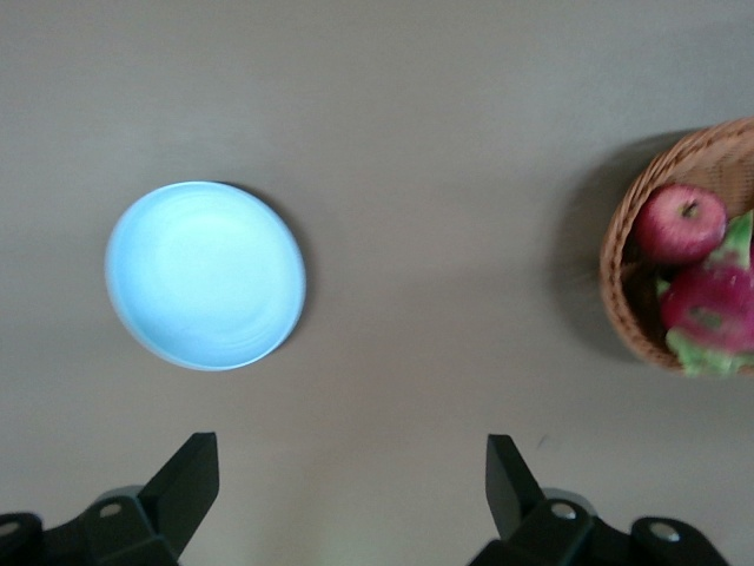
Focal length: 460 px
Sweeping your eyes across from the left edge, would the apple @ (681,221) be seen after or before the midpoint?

after

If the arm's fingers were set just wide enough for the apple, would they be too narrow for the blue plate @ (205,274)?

yes

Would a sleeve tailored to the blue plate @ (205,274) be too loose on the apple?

yes

